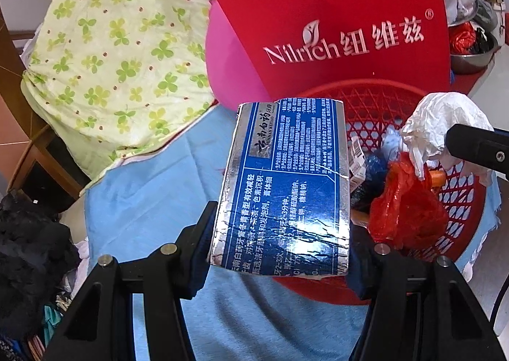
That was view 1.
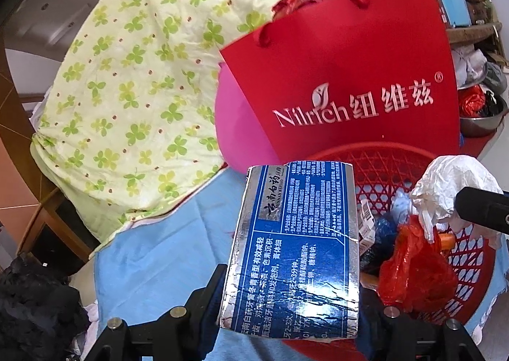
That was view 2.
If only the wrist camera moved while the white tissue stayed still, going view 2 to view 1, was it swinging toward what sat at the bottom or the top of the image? the bottom
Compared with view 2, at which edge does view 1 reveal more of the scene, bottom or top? bottom
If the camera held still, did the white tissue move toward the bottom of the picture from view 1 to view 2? yes
